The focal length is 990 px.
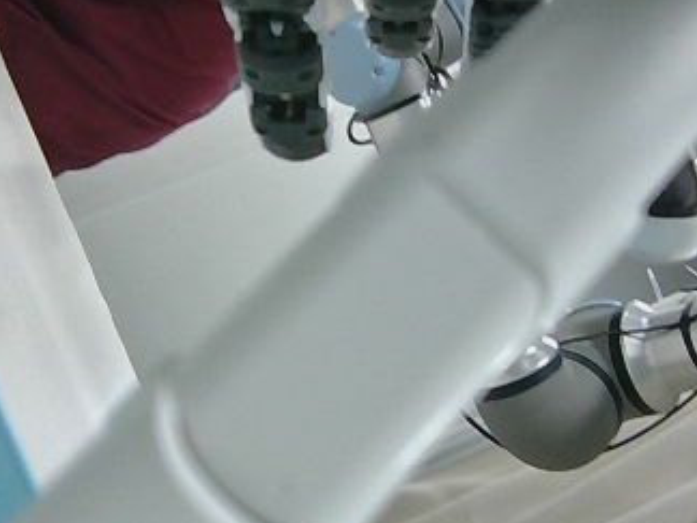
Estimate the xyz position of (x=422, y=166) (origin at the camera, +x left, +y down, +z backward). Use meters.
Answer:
(-0.006, -0.008, -0.084)

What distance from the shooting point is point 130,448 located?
0.084 meters

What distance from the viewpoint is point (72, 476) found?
0.087m

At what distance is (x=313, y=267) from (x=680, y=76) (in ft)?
0.116

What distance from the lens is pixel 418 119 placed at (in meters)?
0.088

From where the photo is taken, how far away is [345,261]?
8.3 cm

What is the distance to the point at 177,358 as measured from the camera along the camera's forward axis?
89 mm

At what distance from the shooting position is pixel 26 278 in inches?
33.42

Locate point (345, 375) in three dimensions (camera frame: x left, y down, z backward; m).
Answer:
(0.000, 0.009, -0.082)

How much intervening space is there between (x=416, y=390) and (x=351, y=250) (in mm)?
13

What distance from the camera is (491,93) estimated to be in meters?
0.084

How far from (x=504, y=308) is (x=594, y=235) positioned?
0.034 feet

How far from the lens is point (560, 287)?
8.4cm

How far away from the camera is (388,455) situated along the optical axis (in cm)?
8.3

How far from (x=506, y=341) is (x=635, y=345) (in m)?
0.845

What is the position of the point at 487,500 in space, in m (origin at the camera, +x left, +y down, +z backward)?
(-0.152, 0.261, -1.089)

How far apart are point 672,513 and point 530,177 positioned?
979 millimetres

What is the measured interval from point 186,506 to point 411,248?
2.7cm
